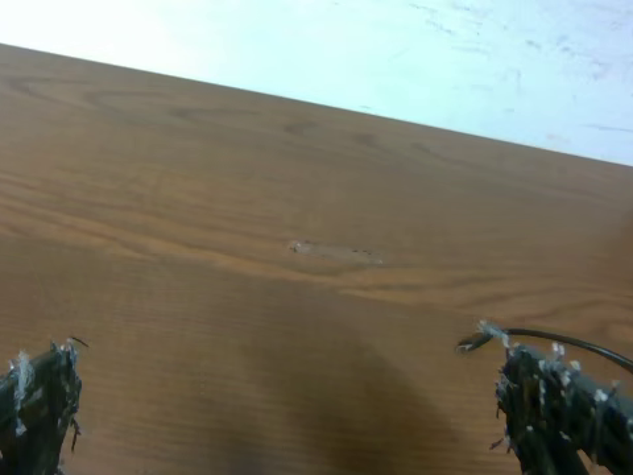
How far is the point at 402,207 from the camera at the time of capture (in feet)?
1.464

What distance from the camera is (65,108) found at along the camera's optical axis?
448 mm

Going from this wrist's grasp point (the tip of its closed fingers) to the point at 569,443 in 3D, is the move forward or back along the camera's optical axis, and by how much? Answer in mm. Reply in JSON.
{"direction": "back", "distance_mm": 22}

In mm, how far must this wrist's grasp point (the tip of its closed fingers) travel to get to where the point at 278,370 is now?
184

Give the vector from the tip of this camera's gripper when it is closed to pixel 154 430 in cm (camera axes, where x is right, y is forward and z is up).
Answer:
(-7.8, 12.9, -7.0)

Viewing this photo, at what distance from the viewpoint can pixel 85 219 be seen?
12.94 inches

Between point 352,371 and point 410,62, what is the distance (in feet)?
1.419

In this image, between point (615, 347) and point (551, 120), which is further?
point (551, 120)

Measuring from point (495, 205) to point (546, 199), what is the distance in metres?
0.083

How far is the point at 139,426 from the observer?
0.223 meters

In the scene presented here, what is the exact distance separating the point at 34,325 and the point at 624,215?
61.8 centimetres

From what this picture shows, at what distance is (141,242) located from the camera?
325mm

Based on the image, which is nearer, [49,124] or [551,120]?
[49,124]

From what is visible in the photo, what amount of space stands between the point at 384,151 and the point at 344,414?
0.353 m

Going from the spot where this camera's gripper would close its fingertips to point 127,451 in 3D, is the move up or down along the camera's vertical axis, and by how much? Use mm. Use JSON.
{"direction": "down", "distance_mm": 76}

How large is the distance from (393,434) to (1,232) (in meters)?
0.307

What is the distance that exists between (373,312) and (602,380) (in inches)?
6.74

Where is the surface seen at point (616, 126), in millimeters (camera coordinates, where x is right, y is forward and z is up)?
(412, 623, 154)

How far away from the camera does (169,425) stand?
8.97 inches

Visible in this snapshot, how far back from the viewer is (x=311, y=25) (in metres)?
0.534

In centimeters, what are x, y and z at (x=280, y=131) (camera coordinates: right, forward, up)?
(-4.4, 51.2, 12.8)

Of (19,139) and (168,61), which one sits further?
(168,61)

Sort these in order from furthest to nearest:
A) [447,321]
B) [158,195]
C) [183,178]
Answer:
[183,178] > [158,195] > [447,321]

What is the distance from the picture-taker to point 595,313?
386mm

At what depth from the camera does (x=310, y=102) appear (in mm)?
596

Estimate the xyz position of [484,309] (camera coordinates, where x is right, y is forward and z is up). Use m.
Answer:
(0.135, 0.358, -0.058)

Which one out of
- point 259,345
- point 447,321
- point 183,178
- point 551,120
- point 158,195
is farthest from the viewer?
point 551,120
